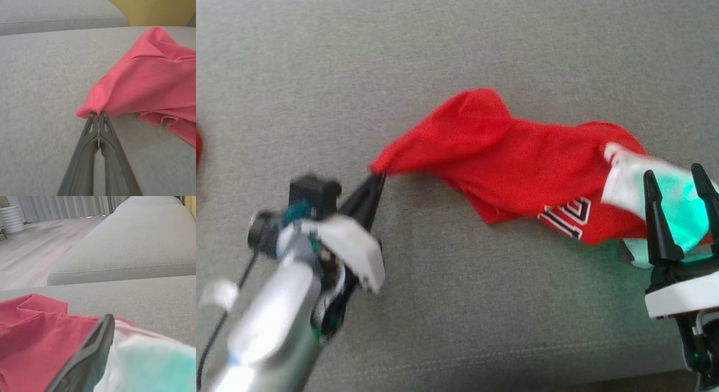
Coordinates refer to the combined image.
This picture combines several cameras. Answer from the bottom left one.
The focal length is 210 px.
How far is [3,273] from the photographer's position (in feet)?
6.403

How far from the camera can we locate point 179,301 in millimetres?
326

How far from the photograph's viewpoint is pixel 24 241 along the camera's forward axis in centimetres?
293.1

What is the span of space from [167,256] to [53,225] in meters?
3.317

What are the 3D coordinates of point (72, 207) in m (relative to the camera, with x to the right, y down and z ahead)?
(-0.424, -1.511, 3.955)

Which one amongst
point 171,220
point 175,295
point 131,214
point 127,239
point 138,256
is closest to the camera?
point 175,295

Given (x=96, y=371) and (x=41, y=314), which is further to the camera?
(x=41, y=314)

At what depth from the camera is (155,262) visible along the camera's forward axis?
1.997 ft

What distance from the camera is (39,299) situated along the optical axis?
0.917 feet

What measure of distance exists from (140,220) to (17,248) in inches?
78.75

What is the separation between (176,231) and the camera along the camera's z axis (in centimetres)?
77.8

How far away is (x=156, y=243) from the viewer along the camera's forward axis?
682 millimetres

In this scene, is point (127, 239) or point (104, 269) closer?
point (104, 269)

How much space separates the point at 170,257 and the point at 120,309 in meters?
0.348

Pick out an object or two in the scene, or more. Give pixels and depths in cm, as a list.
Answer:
- garment (153, 384): 18.0 cm

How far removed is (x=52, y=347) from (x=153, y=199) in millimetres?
1847

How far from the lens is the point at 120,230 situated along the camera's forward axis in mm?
900

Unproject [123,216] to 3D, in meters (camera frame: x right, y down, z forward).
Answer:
(0.144, -0.444, 1.219)
